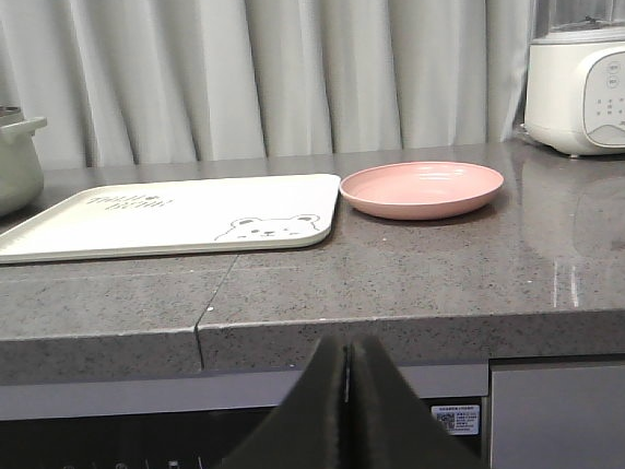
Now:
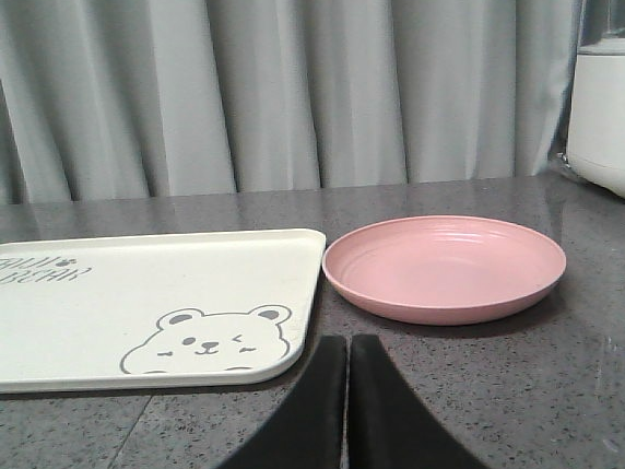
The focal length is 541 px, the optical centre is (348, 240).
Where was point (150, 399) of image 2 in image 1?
[238, 255]
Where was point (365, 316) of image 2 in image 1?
[369, 218]
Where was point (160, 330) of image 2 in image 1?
[234, 227]
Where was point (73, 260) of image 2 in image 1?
[157, 196]
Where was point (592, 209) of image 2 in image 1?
[539, 161]
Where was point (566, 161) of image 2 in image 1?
[525, 129]
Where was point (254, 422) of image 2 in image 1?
[304, 262]
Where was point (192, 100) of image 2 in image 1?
[233, 83]
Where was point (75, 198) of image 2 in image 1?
[138, 162]
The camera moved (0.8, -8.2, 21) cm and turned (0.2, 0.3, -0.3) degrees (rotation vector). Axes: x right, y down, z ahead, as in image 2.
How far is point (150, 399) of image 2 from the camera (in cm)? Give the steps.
In image 1: (238, 255)
Lens distortion: small
With the camera's turn undone = (238, 255) rotated by (-0.2, -0.3, 0.3) degrees = (235, 256)
Disparity in y = 256 - 399 = -143 px
Pixels from centre = 256 - 240 = 16 px
Depth = (focal length * move down - pixels from centre * move ahead) / disparity = (541 * (-8.2) - 16 * 21) / (-143) = (-4436.2 - 336) / (-143) = -4772.2 / (-143) = 33.4 cm
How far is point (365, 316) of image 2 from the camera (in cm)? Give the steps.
In image 1: (369, 218)
Lens distortion: small
With the camera's turn undone = (369, 218) rotated by (-0.2, -0.3, 0.3) degrees = (366, 220)
Disparity in y = 220 - 316 = -96 px
Pixels from centre = 220 - 240 = -20 px
Depth = (focal length * move down - pixels from centre * move ahead) / disparity = (541 * (-8.2) - (-20) * 21) / (-96) = (-4436.2 - (-420)) / (-96) = -4016.2 / (-96) = 41.8 cm
